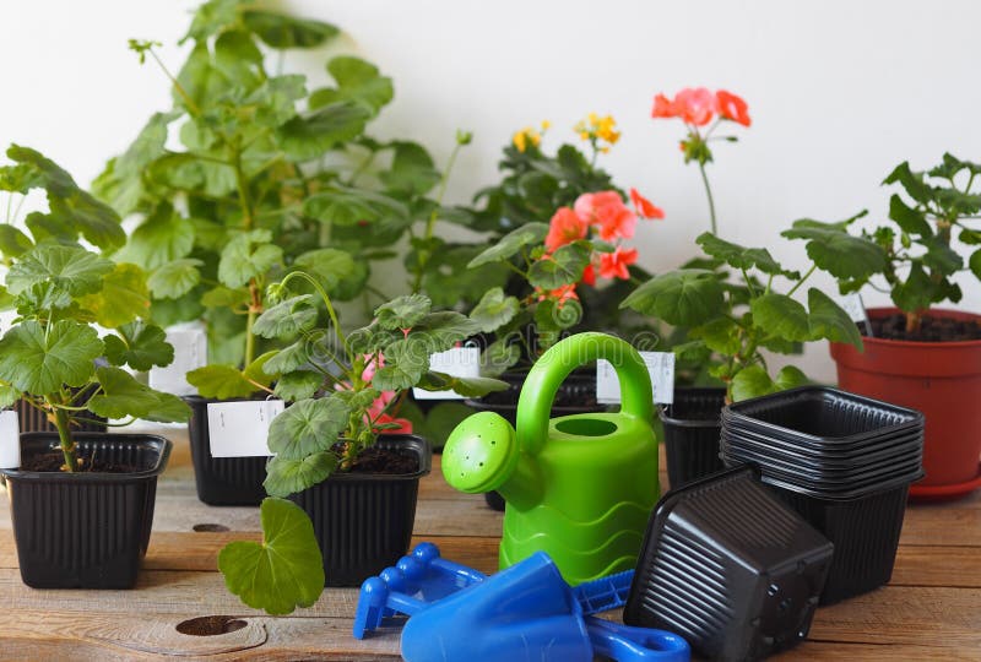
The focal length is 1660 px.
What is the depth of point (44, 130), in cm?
158.7
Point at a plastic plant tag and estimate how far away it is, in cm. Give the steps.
Pixel: (655, 370)
Edge pixels: (596, 385), (673, 373)
Span in the image = sqrt((673 - 596)^2 + (385 - 373)^2) = 78 px
Actual span ≈ 6.0 cm
Depth = focal length * actual span / span in the image = 1660 * 6.0 / 78 = 127.7 cm
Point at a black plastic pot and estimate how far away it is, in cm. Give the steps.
Pixel: (366, 515)
Edge pixels: (325, 584), (419, 437)
Span in the image = sqrt((419 - 325)^2 + (584 - 437)^2) = 174 px
Actual span ≈ 11.8 cm
Depth = focal length * actual span / span in the image = 1660 * 11.8 / 174 = 112.6 cm
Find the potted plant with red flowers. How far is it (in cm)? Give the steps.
Pixel: (695, 400)
Edge pixels: (692, 477), (703, 87)
Span in the image = sqrt((703 - 692)^2 + (477 - 87)^2) = 390 px
Actual span ≈ 30.8 cm
Depth = focal length * actual span / span in the image = 1660 * 30.8 / 390 = 131.1 cm
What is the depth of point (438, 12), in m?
1.54
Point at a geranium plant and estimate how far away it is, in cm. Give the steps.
Pixel: (334, 419)
Edge pixels: (245, 601), (400, 297)
Span in the image = sqrt((400 - 245)^2 + (601 - 297)^2) = 341 px
Actual span ≈ 22.2 cm
Depth = focal length * actual span / span in the image = 1660 * 22.2 / 341 = 108.1 cm
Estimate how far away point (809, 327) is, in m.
1.15
